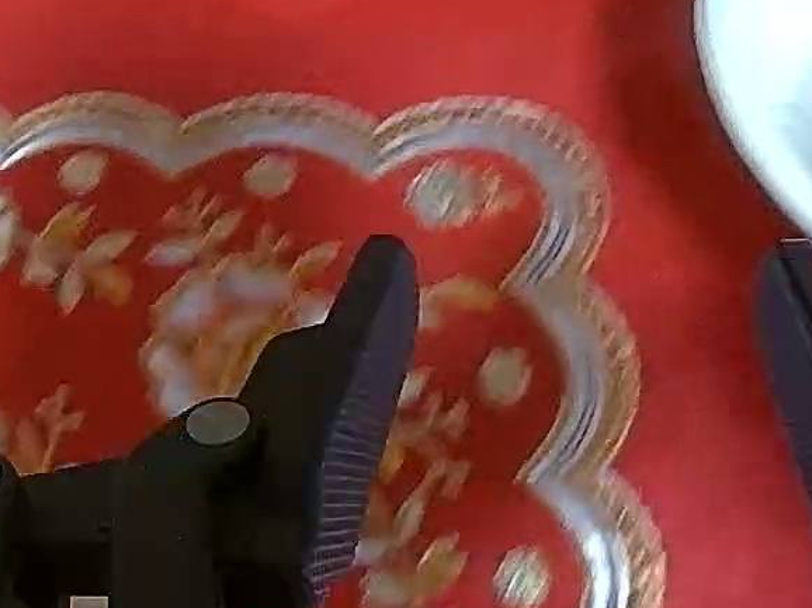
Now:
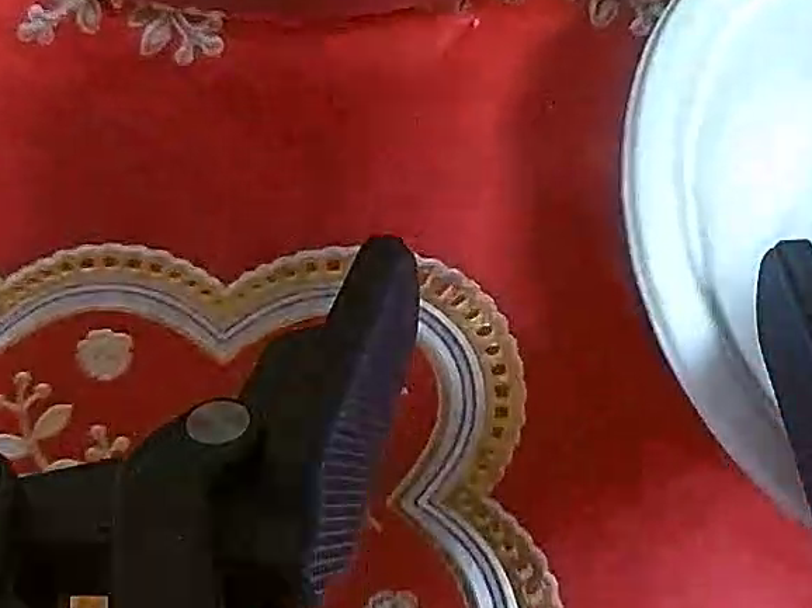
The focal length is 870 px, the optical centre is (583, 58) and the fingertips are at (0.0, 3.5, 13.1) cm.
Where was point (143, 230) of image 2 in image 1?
[306, 83]
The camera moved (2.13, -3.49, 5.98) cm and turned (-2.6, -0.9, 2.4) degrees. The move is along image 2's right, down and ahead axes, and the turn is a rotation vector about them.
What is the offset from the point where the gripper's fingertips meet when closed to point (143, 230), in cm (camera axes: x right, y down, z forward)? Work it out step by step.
Same point in image 1: (306, 83)
Lens distortion: too large to triangulate
Depth: about 15.8 cm
Right of the camera: about -8.9 cm
Down from the camera: about 3.5 cm
From the fingertips = (right, down, depth) - fingertips = (-8.9, 3.5, 15.8) - (0.0, 3.5, 13.1) = (-8.9, 0.0, 2.7) cm
Between the fingers? no
